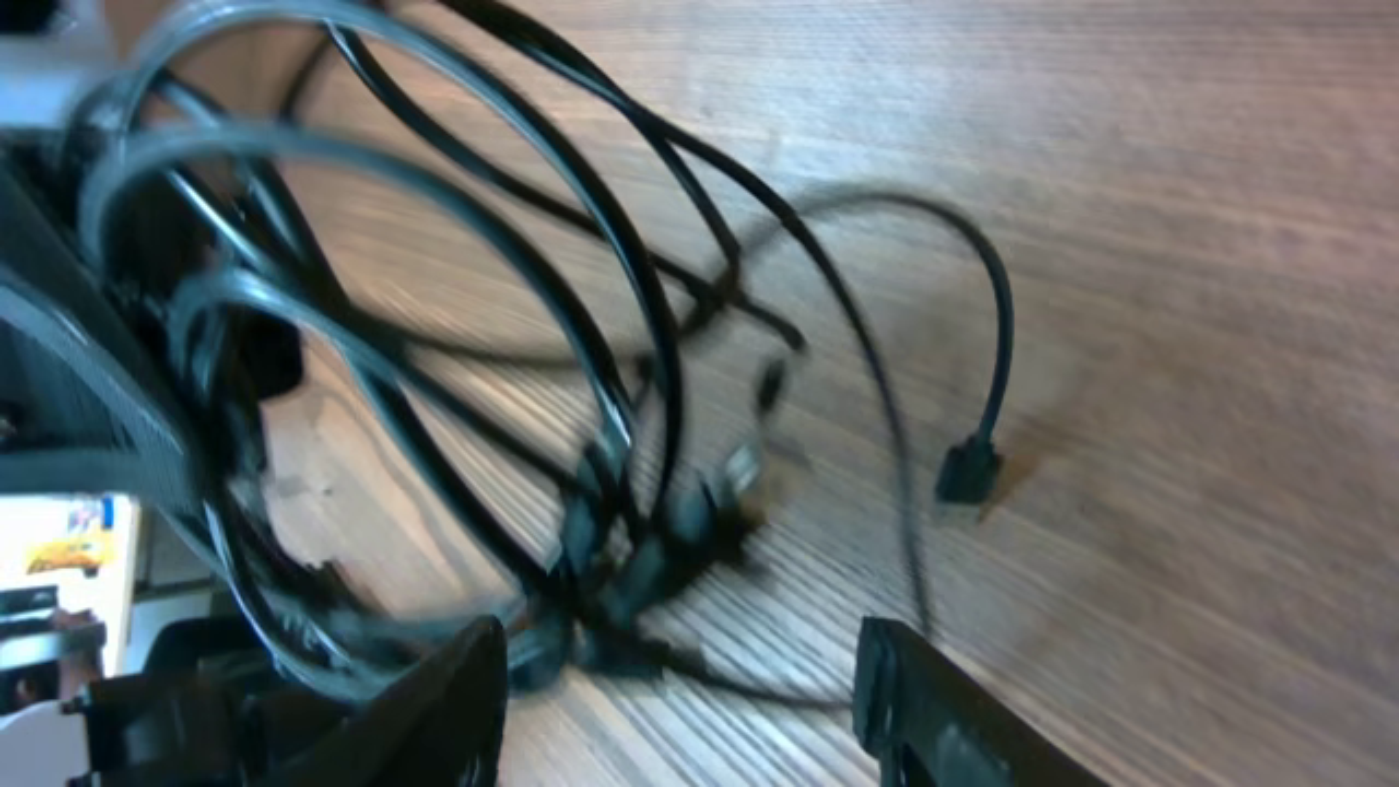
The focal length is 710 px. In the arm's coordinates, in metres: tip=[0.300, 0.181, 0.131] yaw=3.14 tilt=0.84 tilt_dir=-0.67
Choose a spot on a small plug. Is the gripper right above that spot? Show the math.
Small plug: pixel (969, 471)
Where the gripper would land: (1024, 535)
Error right in the picture ≈ -0.016 m
Error up in the picture ≈ 0.018 m
Picture right, in the arm's axes = (cos(yaw), sin(yaw)) = (cos(3.14), sin(3.14)) = (-1.000, 0.002)
Picture up, in the arm's axes = (-sin(yaw), cos(yaw)) = (-0.002, -1.000)
Move = error right × picture right + error up × picture up = -0.016 × (-1.000, 0.002) + 0.018 × (-0.002, -1.000) = (0.016, -0.018) m
Goal = tip + move = (0.300, 0.181) + (0.016, -0.018) = (0.316, 0.163) m
Distance to move = √(0.016² + (-0.018)²) = 0.024 m
Lined up (within 0.02 m)? 0.024 ≥ 0.02, so no
